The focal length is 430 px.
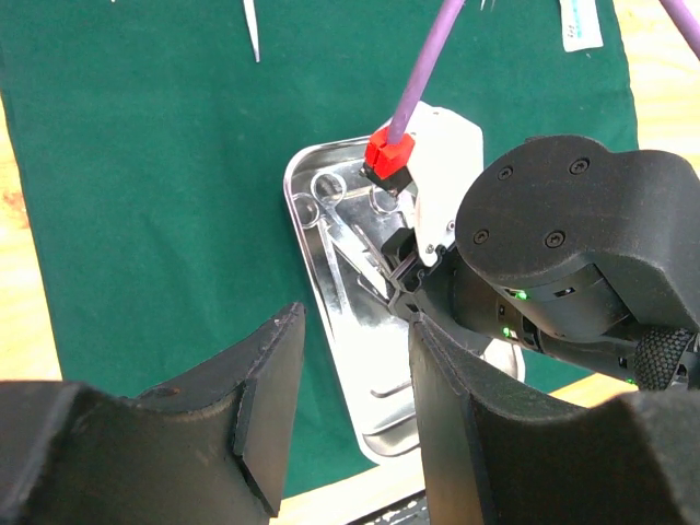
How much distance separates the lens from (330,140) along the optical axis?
351 millimetres

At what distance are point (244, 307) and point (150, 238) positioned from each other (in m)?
0.08

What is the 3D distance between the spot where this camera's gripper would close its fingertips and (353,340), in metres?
0.21

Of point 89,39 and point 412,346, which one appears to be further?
point 89,39

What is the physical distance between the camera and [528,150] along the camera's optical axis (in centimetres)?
15.4

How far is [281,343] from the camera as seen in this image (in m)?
0.11

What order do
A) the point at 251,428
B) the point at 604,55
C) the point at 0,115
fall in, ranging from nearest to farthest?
the point at 251,428, the point at 0,115, the point at 604,55

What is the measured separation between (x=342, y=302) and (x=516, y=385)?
0.27m

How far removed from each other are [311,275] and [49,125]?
0.20 m

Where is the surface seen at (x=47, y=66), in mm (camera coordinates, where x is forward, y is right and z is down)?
(276, -202, -131)

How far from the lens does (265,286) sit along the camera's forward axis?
325 mm

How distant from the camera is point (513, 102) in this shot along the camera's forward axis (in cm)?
42.9

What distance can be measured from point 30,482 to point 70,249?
296mm

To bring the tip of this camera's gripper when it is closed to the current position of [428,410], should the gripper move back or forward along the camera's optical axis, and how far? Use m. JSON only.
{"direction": "back", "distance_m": 0.044}

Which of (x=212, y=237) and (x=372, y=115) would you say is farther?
(x=372, y=115)

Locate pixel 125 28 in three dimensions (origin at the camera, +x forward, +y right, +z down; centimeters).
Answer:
(29.4, -16.1, -16.6)

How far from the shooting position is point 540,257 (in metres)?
0.13

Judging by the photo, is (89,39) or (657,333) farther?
(89,39)

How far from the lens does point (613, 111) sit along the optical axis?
1.588 ft

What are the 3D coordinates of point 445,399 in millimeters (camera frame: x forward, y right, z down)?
(85, 18, 27)

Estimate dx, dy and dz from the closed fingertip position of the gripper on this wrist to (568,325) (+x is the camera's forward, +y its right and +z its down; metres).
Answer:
(0.007, 0.078, 0.003)

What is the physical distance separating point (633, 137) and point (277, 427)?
0.56m

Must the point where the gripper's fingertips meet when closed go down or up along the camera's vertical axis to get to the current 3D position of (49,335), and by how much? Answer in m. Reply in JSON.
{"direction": "down", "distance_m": 0.026}

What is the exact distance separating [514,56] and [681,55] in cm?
28.6

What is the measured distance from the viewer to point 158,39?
0.992ft

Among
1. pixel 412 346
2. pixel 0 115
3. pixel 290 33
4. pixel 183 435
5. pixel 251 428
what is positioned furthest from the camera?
pixel 290 33

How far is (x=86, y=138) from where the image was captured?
0.927ft
